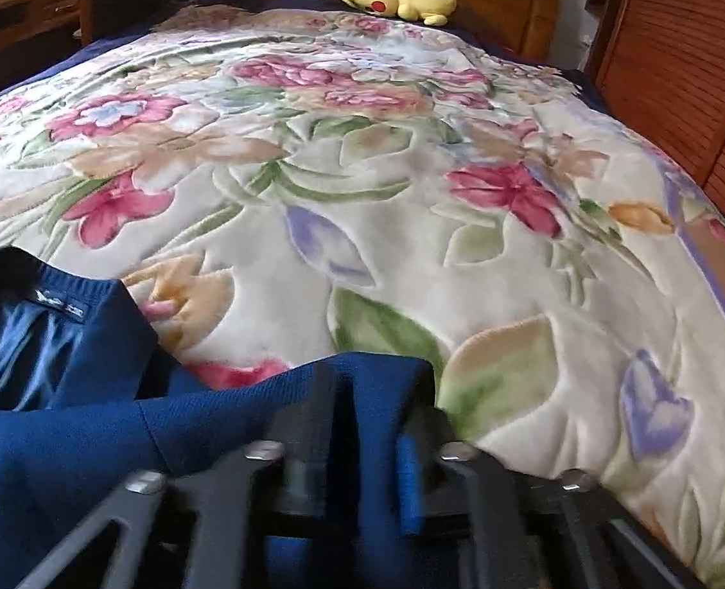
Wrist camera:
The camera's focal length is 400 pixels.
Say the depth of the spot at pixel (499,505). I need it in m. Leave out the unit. 0.064
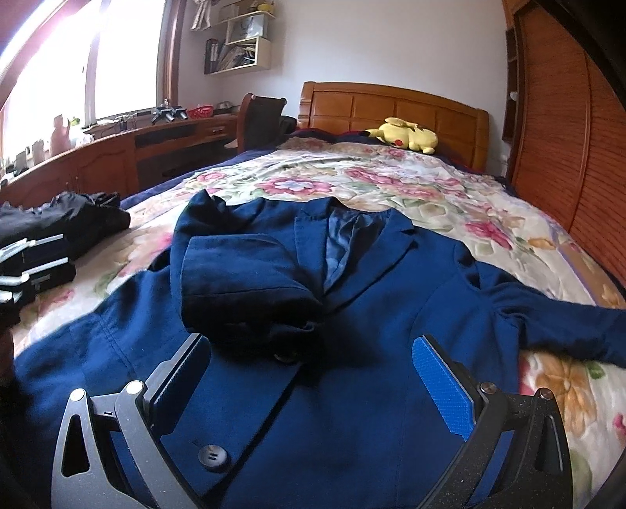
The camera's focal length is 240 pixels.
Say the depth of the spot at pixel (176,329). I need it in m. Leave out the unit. 0.195
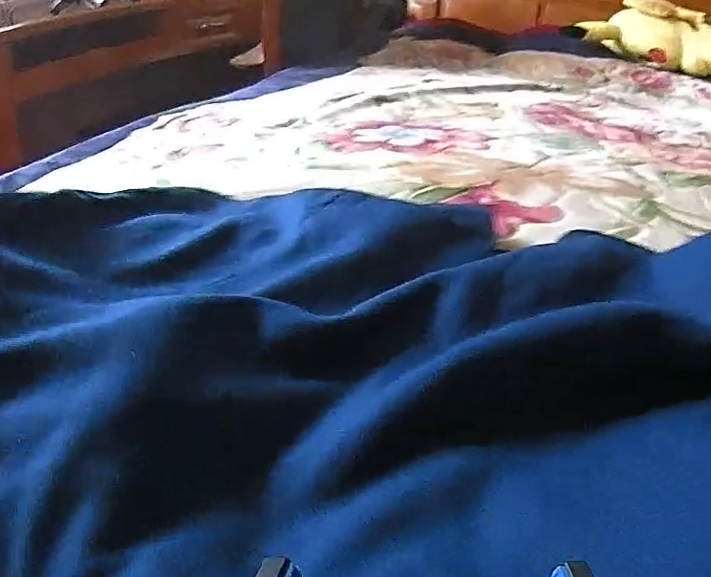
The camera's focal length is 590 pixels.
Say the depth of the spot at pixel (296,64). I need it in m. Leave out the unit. 1.465
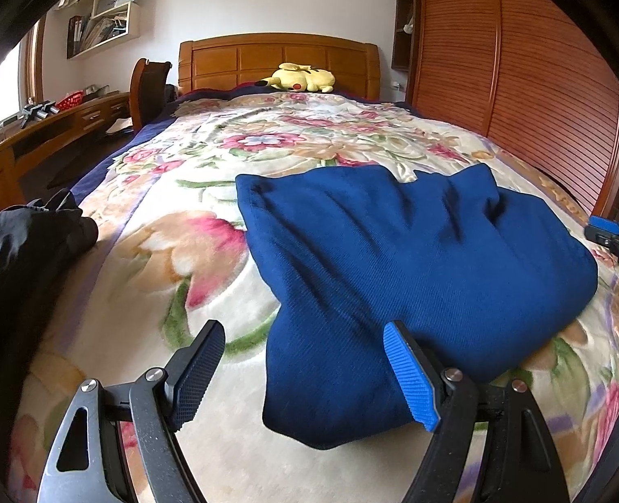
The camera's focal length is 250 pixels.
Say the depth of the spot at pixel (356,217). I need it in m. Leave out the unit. 0.220
